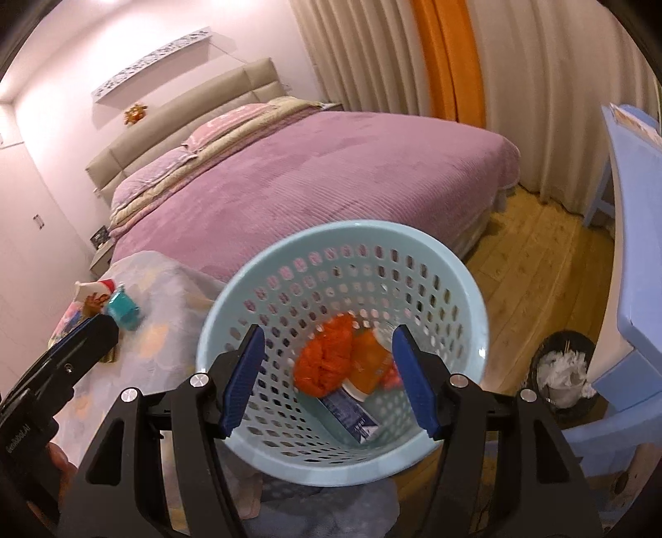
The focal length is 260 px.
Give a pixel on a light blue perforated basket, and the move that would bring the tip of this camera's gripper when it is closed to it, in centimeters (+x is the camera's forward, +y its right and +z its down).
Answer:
(232, 290), offset (14.5, -11.4, -1.2)

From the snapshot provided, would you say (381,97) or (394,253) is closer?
(394,253)

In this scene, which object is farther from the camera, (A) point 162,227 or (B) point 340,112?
(B) point 340,112

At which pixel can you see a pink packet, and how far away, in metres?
(391,377), 0.363 metres

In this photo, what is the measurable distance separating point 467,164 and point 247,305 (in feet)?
2.492

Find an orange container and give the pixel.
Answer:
[366, 366]

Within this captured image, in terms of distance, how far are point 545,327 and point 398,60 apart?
1.820 m

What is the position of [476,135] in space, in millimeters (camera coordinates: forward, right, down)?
(782, 566, -522)

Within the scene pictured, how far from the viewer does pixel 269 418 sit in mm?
242

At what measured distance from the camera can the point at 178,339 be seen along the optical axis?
23.0 cm

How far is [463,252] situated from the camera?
0.885 m

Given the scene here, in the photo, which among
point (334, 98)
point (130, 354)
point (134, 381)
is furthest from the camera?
point (334, 98)

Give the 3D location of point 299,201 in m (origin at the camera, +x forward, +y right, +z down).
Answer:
(0.721, -0.093, -0.195)

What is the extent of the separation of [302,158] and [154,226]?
0.811 metres

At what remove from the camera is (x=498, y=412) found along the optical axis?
0.060 metres

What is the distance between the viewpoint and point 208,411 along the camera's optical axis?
0.204 feet

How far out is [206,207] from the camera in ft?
3.069

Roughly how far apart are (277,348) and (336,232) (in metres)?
0.174

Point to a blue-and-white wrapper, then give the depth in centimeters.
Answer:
(352,414), 32.7 centimeters

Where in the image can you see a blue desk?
(637, 232)

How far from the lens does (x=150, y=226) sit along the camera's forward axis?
42.78 inches

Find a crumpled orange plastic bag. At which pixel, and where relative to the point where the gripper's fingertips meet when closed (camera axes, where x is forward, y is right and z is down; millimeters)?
(325,366), offset (214, -10, 103)

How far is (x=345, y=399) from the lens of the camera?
34.5cm
